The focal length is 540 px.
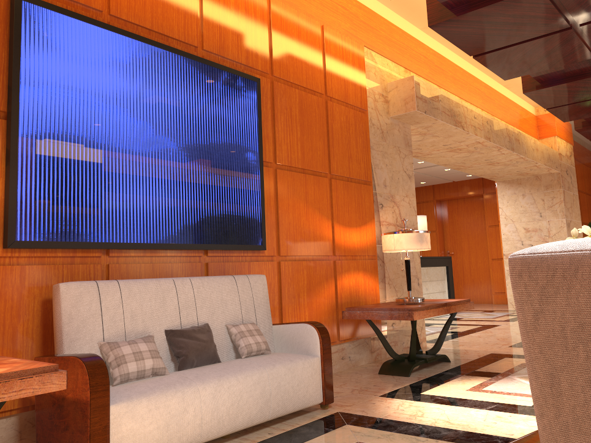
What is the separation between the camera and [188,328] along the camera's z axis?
3372mm

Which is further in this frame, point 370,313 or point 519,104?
point 519,104

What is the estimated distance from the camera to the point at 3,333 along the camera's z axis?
290 centimetres

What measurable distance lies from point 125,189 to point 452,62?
611 centimetres

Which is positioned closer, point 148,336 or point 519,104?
point 148,336

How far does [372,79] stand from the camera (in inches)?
244

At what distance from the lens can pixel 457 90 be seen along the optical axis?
8.09 meters

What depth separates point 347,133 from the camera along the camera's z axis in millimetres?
5603

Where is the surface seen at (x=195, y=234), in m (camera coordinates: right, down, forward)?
(-0.71, 0.09, 3.88)

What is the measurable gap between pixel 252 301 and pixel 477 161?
22.0 feet

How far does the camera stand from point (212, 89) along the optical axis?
4132 mm

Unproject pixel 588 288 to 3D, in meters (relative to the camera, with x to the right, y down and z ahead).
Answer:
(0.48, 0.11, 0.89)

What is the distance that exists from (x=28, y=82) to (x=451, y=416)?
10.5 ft

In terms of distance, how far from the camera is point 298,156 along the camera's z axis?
4944mm

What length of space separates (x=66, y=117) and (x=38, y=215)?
611 mm

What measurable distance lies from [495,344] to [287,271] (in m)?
3.21

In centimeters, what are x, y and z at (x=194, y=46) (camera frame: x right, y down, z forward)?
(-77, -134, 412)

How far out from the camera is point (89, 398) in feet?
8.07

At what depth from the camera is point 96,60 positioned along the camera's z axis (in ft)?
11.1

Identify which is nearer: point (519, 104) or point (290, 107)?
point (290, 107)

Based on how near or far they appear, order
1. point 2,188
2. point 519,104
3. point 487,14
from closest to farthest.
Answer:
point 2,188
point 487,14
point 519,104

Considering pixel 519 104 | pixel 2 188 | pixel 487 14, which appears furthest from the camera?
pixel 519 104

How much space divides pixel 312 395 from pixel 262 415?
471mm
